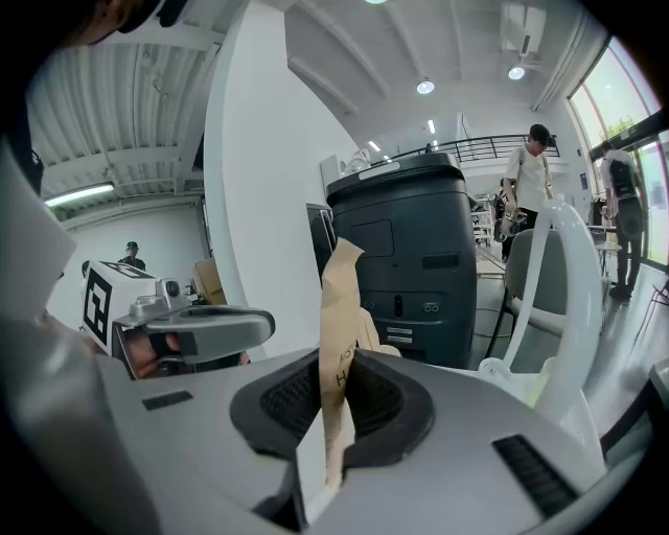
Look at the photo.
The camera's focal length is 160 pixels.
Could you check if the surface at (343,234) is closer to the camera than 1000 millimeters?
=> Yep.
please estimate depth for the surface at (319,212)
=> 92.5 centimeters.
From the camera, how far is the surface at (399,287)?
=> 52.7 centimeters.
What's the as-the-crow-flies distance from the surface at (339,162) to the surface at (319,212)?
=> 126.5 centimeters.
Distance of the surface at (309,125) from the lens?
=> 162.9 centimeters.
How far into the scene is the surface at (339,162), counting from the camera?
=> 173.3 centimeters.
